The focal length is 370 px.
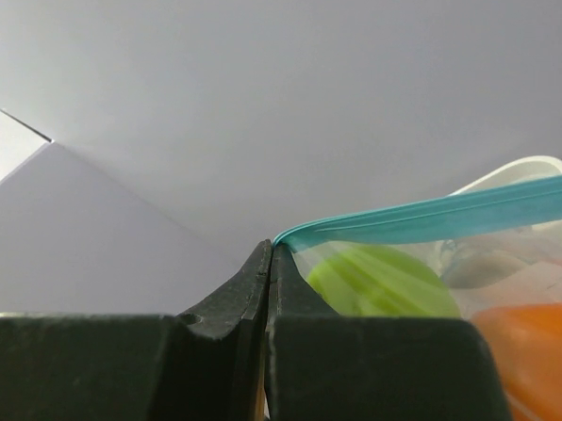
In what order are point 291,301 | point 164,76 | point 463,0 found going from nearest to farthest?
point 291,301, point 463,0, point 164,76

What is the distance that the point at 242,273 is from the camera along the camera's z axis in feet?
0.352

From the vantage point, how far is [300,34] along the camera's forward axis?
0.578 m

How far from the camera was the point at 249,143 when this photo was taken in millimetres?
776

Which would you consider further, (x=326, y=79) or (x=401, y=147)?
(x=401, y=147)

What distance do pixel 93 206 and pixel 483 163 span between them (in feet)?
2.988

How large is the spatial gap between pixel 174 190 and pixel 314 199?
0.379 m

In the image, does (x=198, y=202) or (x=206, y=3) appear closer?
(x=206, y=3)

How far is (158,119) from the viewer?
31.86 inches

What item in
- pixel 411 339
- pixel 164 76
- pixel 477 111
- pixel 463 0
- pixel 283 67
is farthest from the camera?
pixel 164 76

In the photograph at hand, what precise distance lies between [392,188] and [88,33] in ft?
2.193

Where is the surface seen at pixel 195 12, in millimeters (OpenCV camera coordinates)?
(-142, -329, 608)

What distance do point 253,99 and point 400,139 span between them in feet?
0.920

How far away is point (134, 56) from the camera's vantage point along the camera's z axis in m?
0.713

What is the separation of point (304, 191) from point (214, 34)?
36.5 cm

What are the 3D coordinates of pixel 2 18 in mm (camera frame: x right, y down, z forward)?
(-566, -391, 749)

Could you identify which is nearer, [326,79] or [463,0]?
[463,0]

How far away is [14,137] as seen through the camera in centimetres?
103.1

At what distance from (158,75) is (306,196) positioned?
15.49 inches

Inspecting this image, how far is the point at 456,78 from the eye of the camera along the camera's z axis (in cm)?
54.6

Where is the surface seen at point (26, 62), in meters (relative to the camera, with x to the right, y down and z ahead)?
(-0.564, -0.329, 0.817)

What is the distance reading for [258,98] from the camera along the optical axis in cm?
69.0

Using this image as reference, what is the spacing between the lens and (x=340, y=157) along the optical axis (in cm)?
72.7
